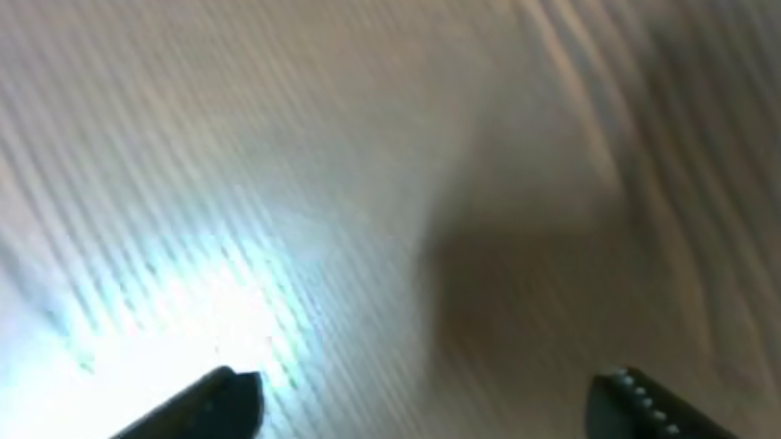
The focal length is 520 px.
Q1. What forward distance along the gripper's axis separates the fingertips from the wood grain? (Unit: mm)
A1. 96 mm.

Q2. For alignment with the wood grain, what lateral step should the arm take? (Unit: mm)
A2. Right: 3 mm.

